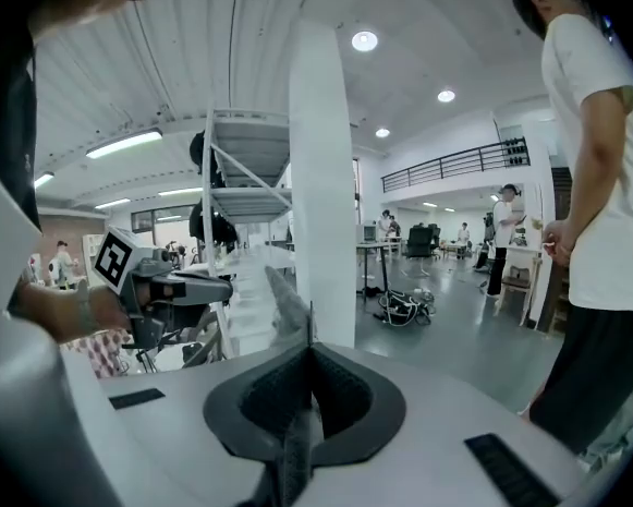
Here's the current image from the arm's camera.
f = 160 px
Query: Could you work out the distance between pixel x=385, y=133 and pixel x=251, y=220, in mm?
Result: approximately 4839 millimetres
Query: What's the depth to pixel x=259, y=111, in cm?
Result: approximately 72.1 centimetres
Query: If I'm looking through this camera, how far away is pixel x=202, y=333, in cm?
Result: approximately 113.9 centimetres
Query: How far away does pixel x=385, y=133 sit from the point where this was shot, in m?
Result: approximately 4.182 metres
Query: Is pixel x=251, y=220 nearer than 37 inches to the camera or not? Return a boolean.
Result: false
